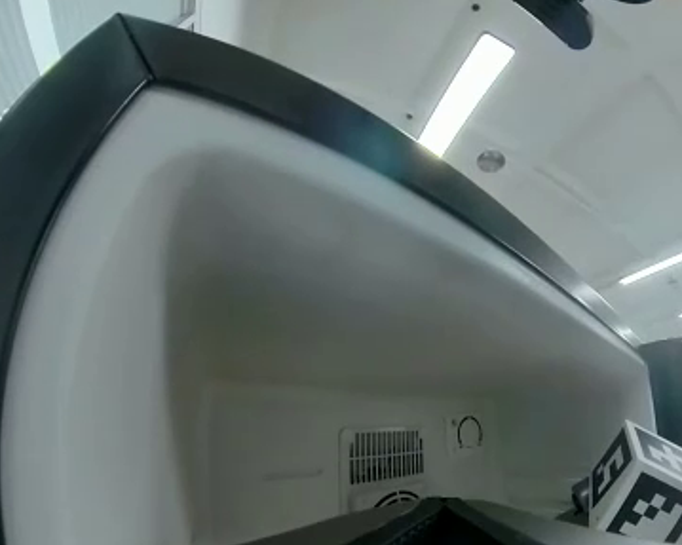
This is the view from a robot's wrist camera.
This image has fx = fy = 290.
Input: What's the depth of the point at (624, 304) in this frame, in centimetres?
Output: Roughly 309.9 cm
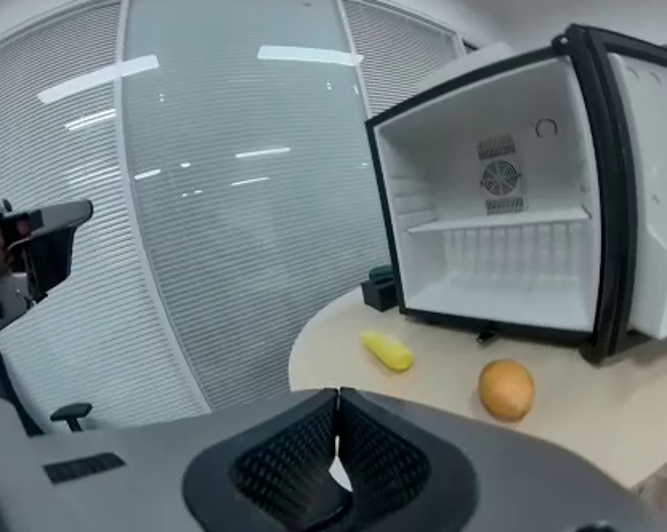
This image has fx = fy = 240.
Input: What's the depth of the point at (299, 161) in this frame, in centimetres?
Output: Roughly 101.1 cm
